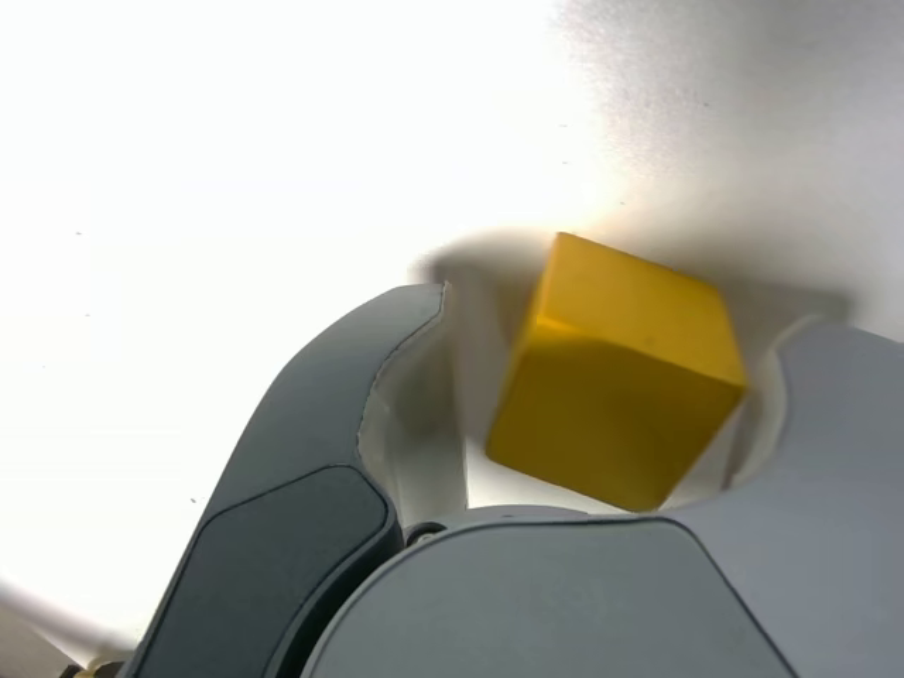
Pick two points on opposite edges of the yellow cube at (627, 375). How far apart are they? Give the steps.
True span ≈ 5.4 cm
Edge pixels: (584, 494), (666, 269)
Span in pixels = sqrt((666 - 584)^2 + (494 - 269)^2) = 239 px
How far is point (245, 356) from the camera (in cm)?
18.3
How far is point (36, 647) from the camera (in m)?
0.409
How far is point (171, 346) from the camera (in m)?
0.190
